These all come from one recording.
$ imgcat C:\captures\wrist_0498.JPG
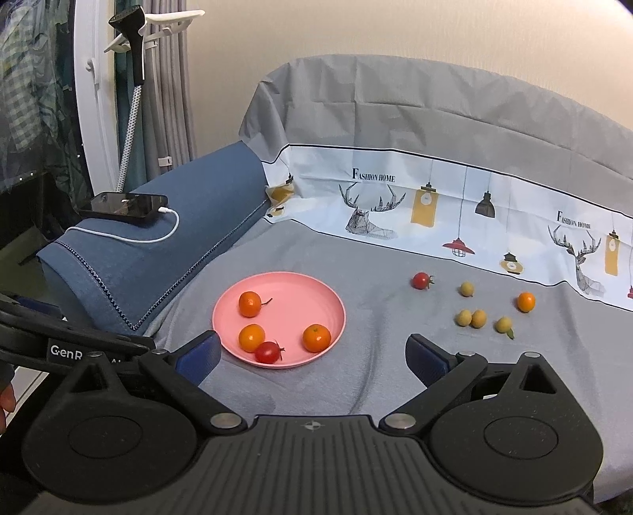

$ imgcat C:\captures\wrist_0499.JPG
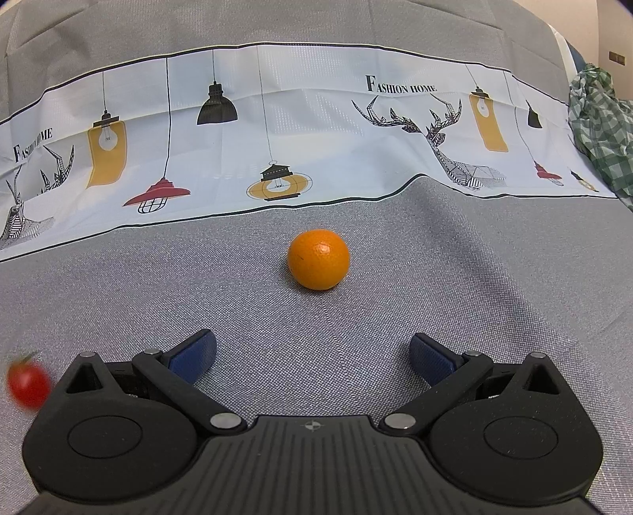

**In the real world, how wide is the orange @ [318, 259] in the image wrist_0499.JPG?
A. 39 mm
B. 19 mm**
A.

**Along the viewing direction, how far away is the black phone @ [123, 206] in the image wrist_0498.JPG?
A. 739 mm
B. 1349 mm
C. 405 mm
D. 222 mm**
C.

